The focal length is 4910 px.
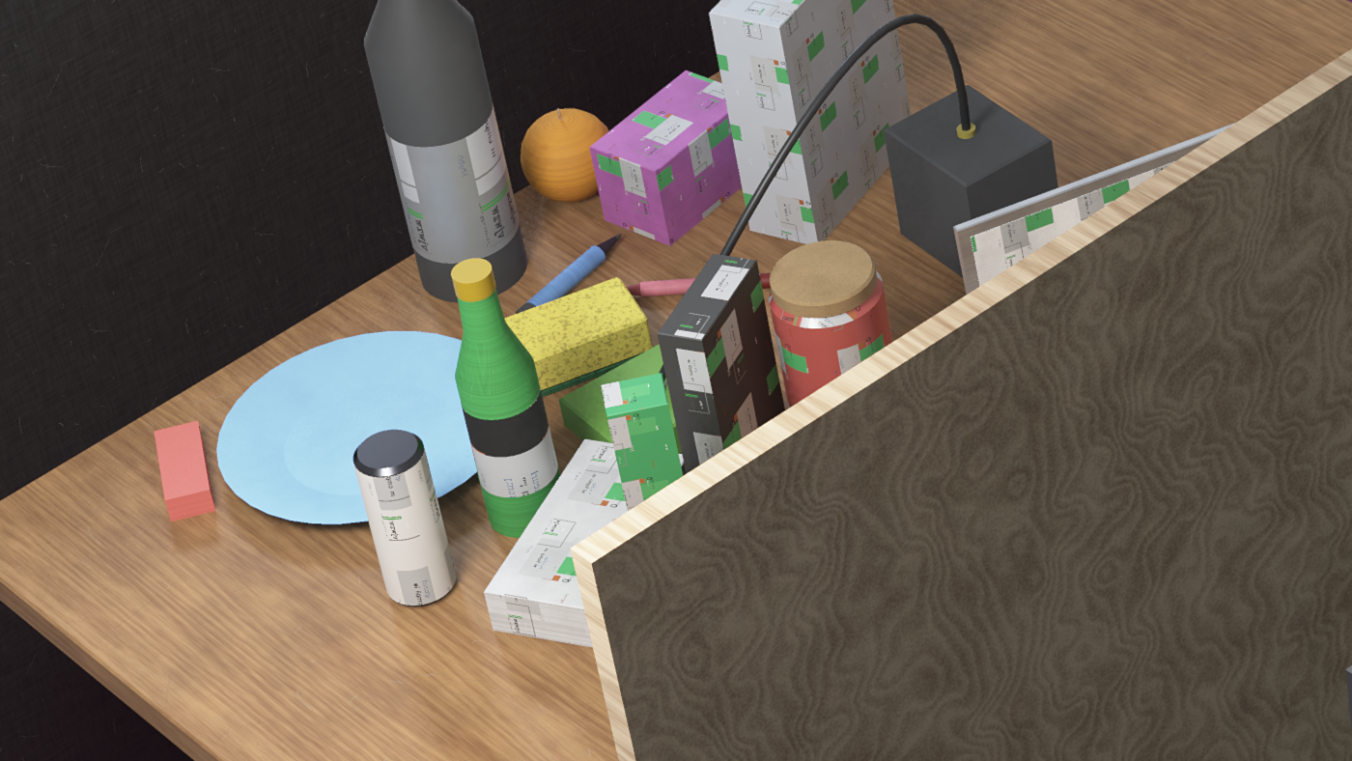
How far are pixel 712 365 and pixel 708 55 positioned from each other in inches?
39.97

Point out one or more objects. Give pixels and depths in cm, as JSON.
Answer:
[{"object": "bottle", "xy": [501, 406], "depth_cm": 361.4}, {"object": "plate", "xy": [334, 410], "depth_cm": 384.6}]

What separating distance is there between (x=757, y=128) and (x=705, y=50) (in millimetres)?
693

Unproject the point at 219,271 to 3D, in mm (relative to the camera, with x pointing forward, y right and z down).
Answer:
(4291, -399, -95)

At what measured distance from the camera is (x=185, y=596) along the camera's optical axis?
12.146 feet

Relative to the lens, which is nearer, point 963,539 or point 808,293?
point 963,539

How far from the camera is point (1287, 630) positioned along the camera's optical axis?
10.684 ft

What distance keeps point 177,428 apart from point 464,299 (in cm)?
36.2

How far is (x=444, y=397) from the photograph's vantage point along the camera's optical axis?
12.582 ft

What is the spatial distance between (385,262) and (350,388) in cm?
55.8

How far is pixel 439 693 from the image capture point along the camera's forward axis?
3.567 m

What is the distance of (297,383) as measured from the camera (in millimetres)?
3868

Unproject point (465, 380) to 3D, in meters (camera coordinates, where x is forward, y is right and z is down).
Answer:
(3.613, -0.155, 0.000)

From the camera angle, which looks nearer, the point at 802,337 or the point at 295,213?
the point at 802,337

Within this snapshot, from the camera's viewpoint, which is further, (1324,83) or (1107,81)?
(1107,81)

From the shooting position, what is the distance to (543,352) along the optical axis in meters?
3.805

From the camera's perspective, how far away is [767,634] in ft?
9.604

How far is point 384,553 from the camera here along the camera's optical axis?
3.620 meters
